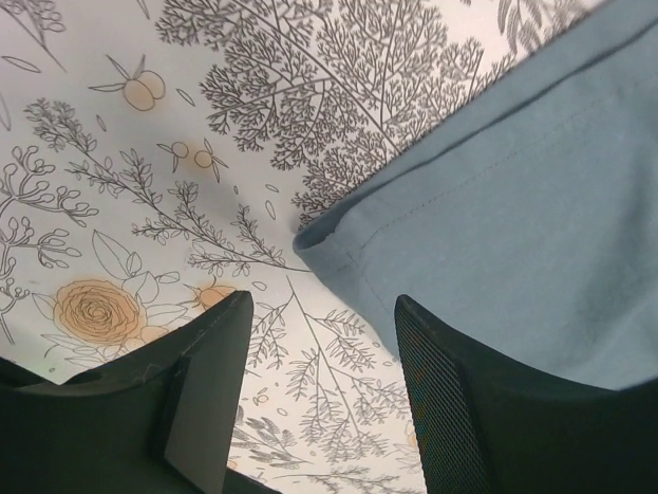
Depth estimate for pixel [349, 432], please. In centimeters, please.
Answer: 25.5
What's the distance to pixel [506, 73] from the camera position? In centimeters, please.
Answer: 15.4
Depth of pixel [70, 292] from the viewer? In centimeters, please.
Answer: 18.2
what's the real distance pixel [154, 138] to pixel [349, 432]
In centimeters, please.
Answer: 20.2
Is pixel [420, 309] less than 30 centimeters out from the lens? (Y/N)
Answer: Y
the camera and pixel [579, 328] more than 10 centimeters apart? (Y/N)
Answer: Y
